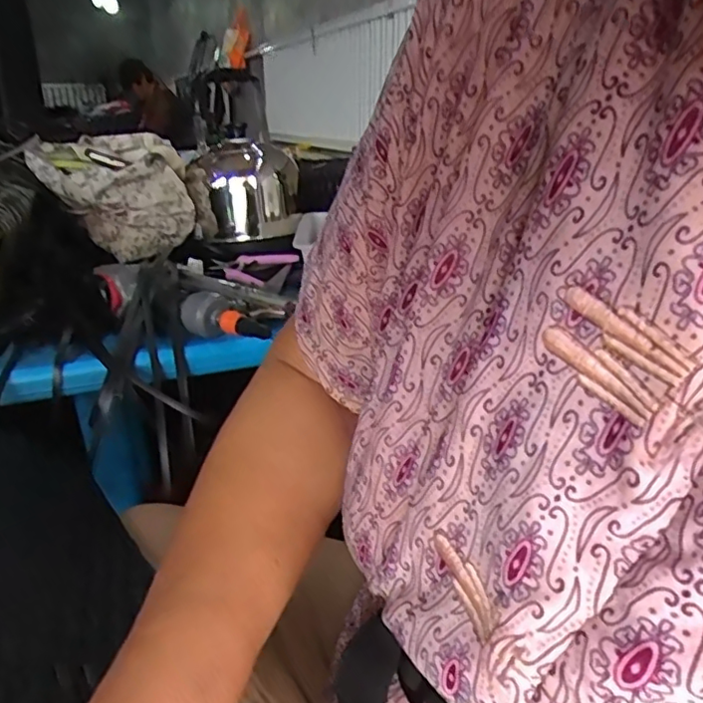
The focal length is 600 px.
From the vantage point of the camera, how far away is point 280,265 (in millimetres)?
992

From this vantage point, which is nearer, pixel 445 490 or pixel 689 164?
pixel 689 164

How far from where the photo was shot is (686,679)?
0.398ft

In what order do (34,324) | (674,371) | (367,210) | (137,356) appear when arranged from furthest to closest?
(34,324) → (137,356) → (367,210) → (674,371)

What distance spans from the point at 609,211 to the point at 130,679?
21.2 centimetres

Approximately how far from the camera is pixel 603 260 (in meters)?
0.152

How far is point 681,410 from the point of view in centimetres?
13.2

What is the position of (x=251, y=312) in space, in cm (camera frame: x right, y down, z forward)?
(-12.3, -4.9, 73.7)

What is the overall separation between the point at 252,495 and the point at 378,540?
8.4 centimetres

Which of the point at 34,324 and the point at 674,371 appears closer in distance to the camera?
the point at 674,371

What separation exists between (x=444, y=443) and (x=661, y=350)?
0.073 metres

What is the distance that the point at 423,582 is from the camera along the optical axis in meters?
0.192

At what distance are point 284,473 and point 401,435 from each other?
9.5 centimetres

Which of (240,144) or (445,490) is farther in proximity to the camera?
(240,144)

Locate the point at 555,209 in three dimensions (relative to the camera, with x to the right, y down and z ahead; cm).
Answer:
(5.5, -3.8, 16.2)

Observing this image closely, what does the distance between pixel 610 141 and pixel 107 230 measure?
926 millimetres

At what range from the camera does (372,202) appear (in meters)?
0.256

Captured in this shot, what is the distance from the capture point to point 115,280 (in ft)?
2.491

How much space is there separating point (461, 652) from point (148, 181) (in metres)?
0.926

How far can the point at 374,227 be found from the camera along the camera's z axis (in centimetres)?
25.8

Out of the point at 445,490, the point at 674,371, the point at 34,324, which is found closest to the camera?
the point at 674,371

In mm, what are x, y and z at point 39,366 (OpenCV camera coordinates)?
(-344, 17, 659)

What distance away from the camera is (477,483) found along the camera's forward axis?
17.7 centimetres
